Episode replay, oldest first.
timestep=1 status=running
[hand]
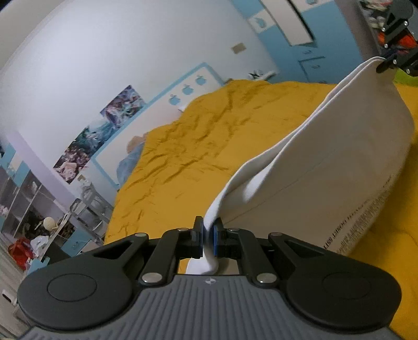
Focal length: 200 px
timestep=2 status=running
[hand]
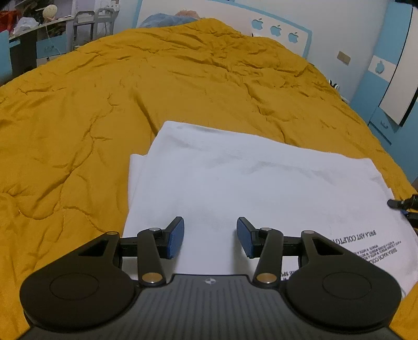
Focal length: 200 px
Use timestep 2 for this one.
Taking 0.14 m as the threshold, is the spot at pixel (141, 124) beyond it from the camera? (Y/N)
Y
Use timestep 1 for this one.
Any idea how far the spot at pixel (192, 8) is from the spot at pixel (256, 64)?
0.99 m
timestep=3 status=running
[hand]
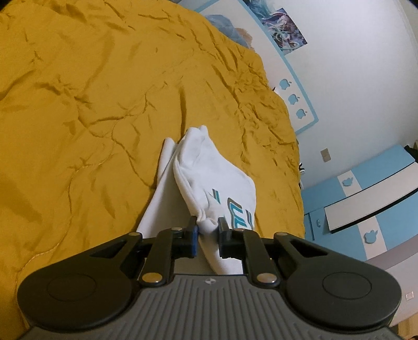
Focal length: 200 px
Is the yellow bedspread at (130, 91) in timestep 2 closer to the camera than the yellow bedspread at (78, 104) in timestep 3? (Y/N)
N
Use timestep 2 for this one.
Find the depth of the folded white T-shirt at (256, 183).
0.22 m
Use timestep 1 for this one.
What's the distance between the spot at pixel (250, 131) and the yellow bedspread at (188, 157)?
0.45 m
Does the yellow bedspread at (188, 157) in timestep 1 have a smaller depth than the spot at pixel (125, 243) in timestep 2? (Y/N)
N
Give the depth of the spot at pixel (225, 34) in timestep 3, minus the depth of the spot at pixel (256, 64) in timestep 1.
-0.84 m
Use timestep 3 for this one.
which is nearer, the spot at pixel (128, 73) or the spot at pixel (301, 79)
the spot at pixel (128, 73)
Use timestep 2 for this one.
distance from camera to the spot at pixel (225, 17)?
1.26 m
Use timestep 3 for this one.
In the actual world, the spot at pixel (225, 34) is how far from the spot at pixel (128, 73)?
1.16 m
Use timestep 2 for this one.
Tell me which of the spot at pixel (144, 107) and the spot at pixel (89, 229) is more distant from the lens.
the spot at pixel (144, 107)
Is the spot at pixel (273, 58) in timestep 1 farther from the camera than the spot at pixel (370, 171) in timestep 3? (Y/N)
Y
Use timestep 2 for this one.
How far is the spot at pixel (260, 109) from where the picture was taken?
0.48 m
